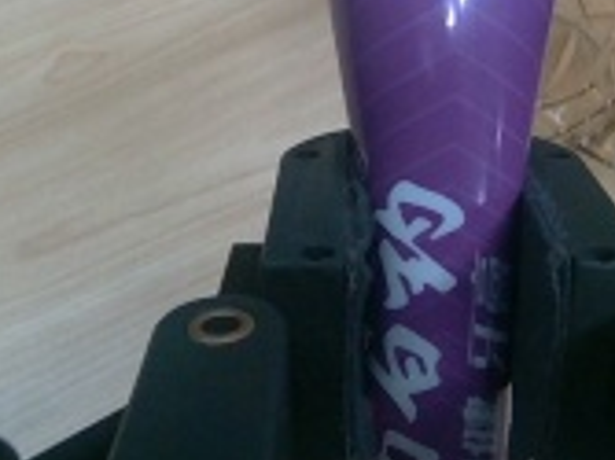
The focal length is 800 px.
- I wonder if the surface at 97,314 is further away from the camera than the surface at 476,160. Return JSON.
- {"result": true}
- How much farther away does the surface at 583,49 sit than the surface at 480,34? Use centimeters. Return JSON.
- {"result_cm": 13.6}
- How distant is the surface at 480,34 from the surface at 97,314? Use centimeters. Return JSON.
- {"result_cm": 16.9}
